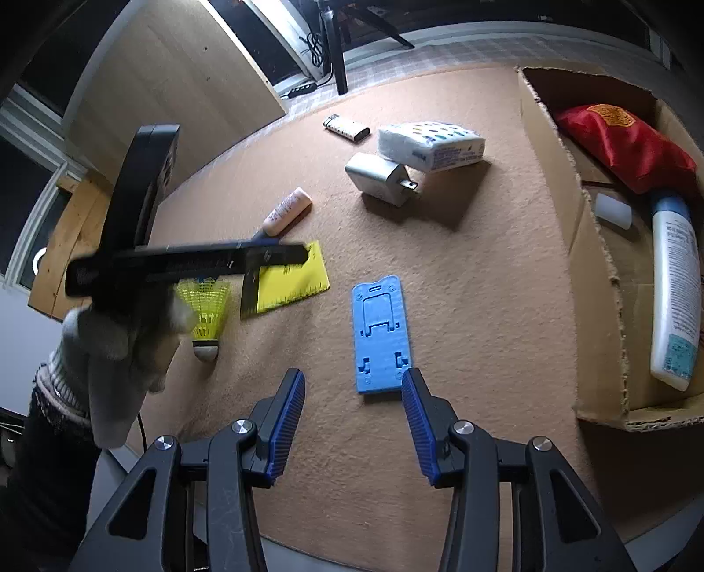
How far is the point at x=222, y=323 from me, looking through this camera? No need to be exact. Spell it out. Two hundred fifty-eight millimetres.
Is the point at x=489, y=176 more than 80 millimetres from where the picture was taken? Yes.
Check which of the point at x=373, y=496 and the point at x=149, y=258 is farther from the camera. The point at x=373, y=496.
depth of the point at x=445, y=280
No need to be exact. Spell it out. One hundred seventy-three millimetres.
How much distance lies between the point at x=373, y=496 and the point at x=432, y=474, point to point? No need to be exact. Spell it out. One hundred twelve millimetres.
